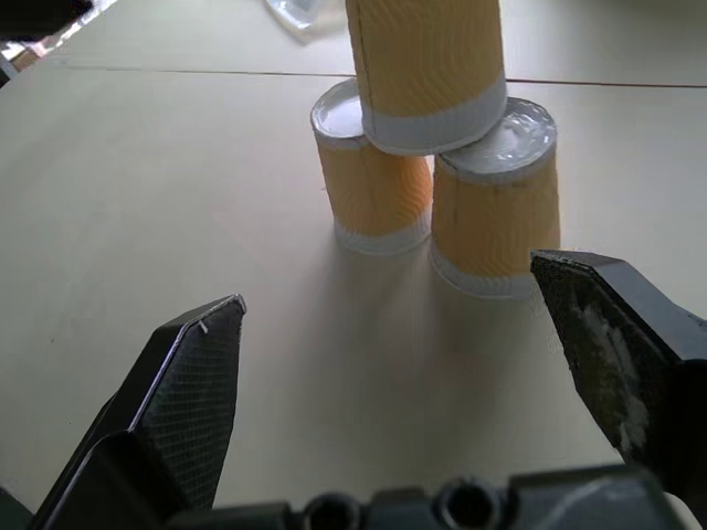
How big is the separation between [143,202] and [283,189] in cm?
12.5

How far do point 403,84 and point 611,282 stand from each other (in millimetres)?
123

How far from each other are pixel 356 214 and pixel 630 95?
0.722 feet

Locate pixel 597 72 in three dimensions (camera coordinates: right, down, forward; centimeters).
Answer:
(18.9, -14.5, 32.7)

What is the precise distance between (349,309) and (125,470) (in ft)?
0.636

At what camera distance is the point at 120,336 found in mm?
278

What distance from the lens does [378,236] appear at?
26.2 cm

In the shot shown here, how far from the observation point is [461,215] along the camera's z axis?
0.660ft

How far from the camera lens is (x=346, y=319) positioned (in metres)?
0.248

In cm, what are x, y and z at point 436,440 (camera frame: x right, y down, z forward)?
(4.1, 8.1, 19.9)

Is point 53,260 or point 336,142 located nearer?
point 336,142

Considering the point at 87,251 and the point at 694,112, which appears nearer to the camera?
the point at 694,112

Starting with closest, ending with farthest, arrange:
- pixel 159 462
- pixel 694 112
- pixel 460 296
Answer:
pixel 159 462, pixel 460 296, pixel 694 112

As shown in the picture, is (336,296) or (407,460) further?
(336,296)

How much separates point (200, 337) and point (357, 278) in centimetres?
18.6

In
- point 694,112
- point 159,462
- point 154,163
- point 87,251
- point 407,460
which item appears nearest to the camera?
point 159,462

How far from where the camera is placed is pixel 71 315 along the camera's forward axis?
299 mm

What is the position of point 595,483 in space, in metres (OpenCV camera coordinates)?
(0.024, 0.022, 0.042)

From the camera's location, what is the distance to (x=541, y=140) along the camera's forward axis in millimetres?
179

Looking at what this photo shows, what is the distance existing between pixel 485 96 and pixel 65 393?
28.3cm

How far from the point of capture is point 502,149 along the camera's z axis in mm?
183

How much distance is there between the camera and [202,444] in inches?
2.92

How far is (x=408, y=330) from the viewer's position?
0.772 feet
